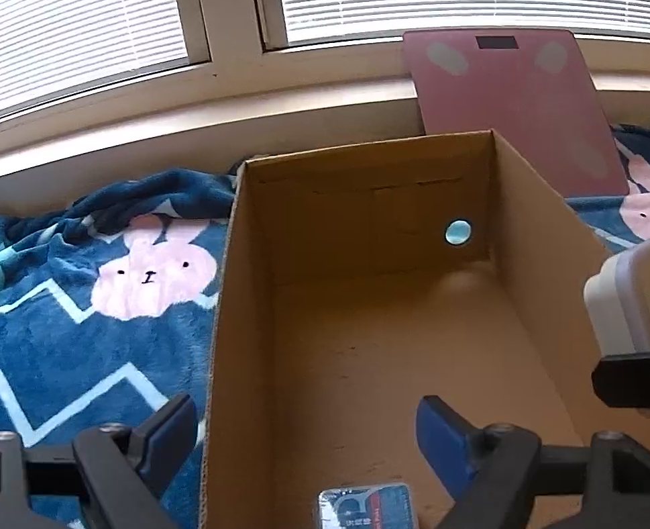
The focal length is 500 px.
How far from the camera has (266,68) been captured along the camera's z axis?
0.65 m

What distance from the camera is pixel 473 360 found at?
0.36m

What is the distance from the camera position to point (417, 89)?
582 millimetres

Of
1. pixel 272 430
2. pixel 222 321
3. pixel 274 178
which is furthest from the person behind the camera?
pixel 274 178

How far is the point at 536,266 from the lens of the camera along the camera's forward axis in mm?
349

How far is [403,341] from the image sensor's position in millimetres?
391

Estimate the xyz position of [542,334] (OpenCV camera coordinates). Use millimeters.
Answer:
(164, 52, 350)

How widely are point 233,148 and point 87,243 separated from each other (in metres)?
0.22

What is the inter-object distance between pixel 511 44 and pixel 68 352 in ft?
2.12

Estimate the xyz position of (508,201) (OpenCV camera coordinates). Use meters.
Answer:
(0.148, -0.052, 0.386)

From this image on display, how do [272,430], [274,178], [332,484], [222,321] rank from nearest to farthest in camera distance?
[222,321], [332,484], [272,430], [274,178]

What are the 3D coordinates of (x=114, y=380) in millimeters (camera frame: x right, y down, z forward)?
(-177, 97, 388)

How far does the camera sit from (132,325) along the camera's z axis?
0.45 metres

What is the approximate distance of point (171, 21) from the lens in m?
0.62

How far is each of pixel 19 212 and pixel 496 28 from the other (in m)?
0.72

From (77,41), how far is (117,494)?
0.74 metres

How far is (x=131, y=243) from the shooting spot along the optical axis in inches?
22.35

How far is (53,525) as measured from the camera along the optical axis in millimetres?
58

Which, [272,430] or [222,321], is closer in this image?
[222,321]

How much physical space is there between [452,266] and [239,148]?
1.039ft

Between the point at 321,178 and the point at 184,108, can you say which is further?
the point at 184,108

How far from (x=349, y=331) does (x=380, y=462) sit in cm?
12.7

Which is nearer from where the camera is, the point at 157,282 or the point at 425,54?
the point at 157,282
